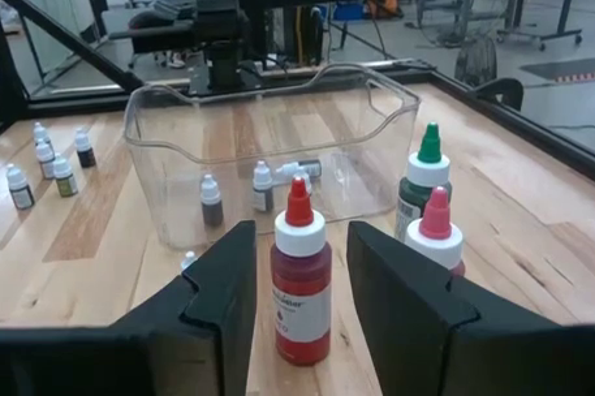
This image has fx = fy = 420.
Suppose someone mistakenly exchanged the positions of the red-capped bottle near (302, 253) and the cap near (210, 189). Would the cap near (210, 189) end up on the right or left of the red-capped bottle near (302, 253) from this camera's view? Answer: right
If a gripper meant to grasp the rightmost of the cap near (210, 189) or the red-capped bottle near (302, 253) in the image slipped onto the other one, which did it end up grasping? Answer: the cap
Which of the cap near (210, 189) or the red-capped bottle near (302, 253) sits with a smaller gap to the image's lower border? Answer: the red-capped bottle
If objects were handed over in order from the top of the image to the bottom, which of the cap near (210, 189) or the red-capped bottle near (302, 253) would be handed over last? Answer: the red-capped bottle
